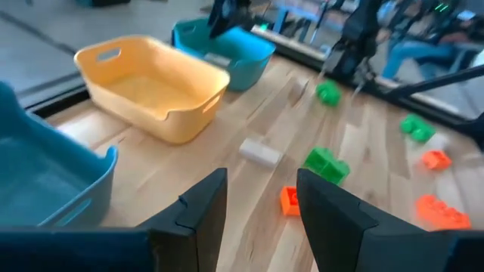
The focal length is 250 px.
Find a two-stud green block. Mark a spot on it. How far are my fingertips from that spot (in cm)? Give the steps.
Where the fingertips would meet: pixel (266, 181), depth ≈ 11.0 cm
Two-stud green block: pixel (414, 127), depth ≈ 55.1 cm
Ahead = object depth - fingertip depth = 55.1 - 11.0 = 44.1 cm
Right of the fingertips ≈ 37.7 cm
Down from the fingertips ≈ -4.4 cm
Total distance = √(ahead² + right² + down²) = √(44.1² + 37.7² + (-4.4)²) = 58.2 cm
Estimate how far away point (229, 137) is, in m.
0.408
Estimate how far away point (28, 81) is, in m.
1.586
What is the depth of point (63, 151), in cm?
27.5
